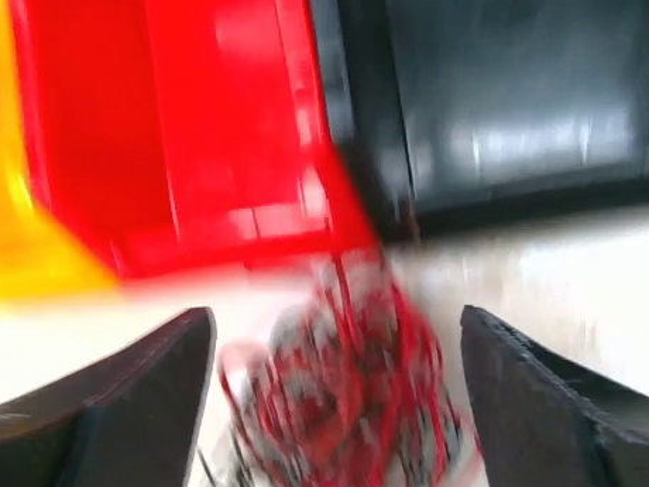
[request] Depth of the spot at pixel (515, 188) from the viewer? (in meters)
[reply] 0.199 m
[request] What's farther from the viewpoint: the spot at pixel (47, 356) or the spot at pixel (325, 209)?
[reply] the spot at pixel (47, 356)
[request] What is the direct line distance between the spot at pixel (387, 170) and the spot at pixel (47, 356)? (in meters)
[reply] 0.225 m
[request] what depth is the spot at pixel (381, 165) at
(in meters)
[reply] 0.202 m
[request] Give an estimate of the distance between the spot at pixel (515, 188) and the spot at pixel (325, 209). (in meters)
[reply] 0.070 m
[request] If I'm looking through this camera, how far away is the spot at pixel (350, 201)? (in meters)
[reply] 0.203 m
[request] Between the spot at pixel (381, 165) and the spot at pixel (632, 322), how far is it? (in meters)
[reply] 0.115 m
